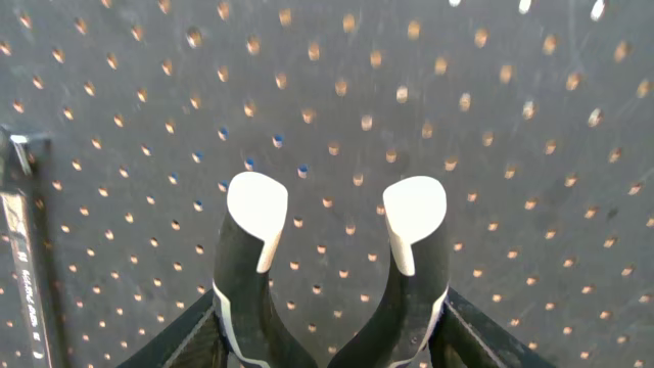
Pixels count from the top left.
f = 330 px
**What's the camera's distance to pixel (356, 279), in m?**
Roughly 0.175 m.

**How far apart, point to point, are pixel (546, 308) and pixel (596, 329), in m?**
The distance is about 0.028 m.

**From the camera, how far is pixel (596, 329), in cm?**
It's about 16.9 cm away.

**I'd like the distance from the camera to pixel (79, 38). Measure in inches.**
5.8 in, roughly.

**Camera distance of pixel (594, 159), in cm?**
Roughly 14.5 cm from the viewpoint.

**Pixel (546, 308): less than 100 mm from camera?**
No.

